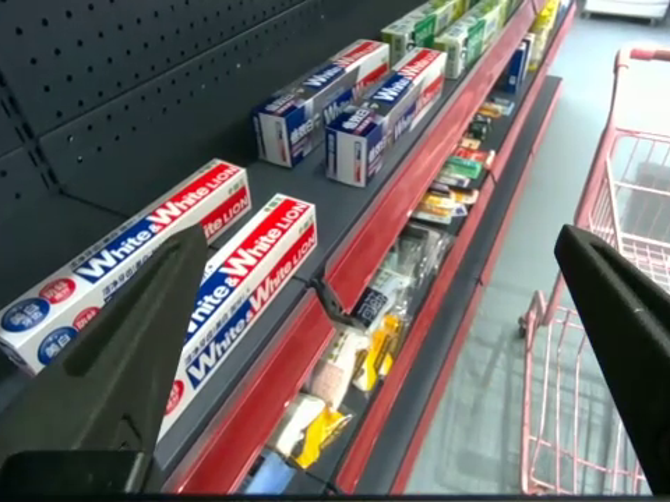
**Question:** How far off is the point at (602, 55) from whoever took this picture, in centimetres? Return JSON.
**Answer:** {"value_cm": 289.6}

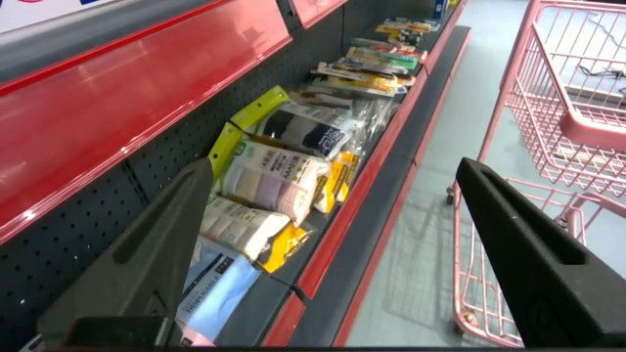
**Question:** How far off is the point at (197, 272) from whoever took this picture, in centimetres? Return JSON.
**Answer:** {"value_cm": 47.4}

